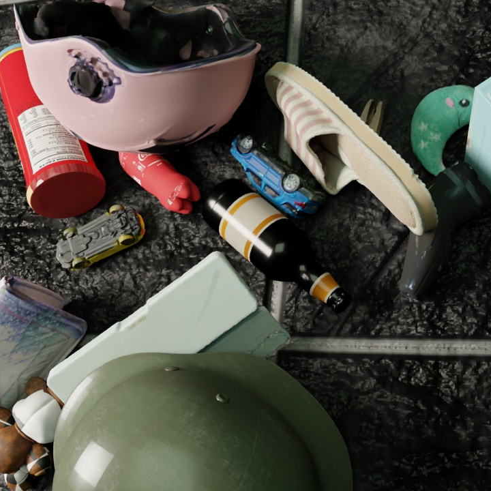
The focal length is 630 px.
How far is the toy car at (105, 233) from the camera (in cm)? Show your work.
Opposite edges: (56, 259), (141, 216)
Physical size ≈ 10.9 cm
Size in the image = √((141 - 56)² + (259 - 216)²) = 95 px
Depth = focal length · physical size / size in the image = 630 · 10.9 / 95 = 72.3 cm
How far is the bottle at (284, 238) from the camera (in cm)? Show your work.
Opposite edges: (212, 190), (346, 308)
Physical size ≈ 18.2 cm
Size in the image = √((346 - 212)² + (308 - 190)²) = 179 px
Depth = focal length · physical size / size in the image = 630 · 18.2 / 179 = 64.1 cm
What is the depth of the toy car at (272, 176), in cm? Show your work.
Opposite edges: (230, 146), (316, 211)
Physical size ≈ 11.4 cm
Size in the image = √((316 - 230)² + (211 - 146)²) = 108 px
Depth = focal length · physical size / size in the image = 630 · 11.4 / 108 = 66.5 cm
